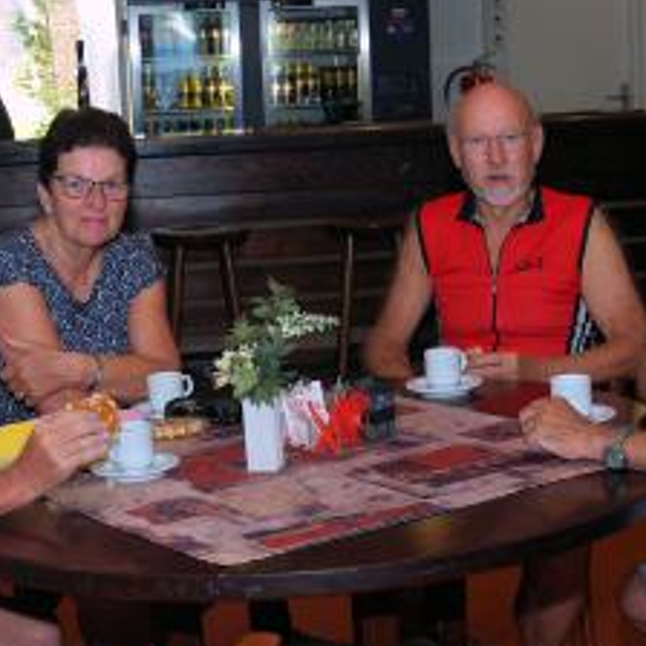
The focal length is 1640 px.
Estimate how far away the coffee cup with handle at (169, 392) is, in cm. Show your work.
Endpoints: (162, 371), (162, 418)
Actual size ≈ 8.6 cm
Size in pixels = 418 − 371 = 47 px
Distance = focal length × actual size ÷ size in pixels = 1640 × 8.6 ÷ 47 = 300.1 cm
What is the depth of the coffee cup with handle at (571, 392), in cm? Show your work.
Endpoints: (579, 373), (580, 414)
Actual size ≈ 6.8 cm
Size in pixels = √((580 − 579)² + (414 − 373)²) = 41 px
Distance = focal length × actual size ÷ size in pixels = 1640 × 6.8 ÷ 41 = 272.0 cm
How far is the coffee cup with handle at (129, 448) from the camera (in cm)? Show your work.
Endpoints: (131, 417), (131, 473)
Actual size ≈ 8.5 cm
Size in pixels = 473 − 417 = 56 px
Distance = focal length × actual size ÷ size in pixels = 1640 × 8.5 ÷ 56 = 248.9 cm
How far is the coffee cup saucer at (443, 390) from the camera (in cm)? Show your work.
Endpoints: (405, 388), (480, 385)
Actual size ≈ 13.7 cm
Size in pixels = √((480 − 405)² + (388 − 385)²) = 75 px
Distance = focal length × actual size ÷ size in pixels = 1640 × 13.7 ÷ 75 = 299.6 cm
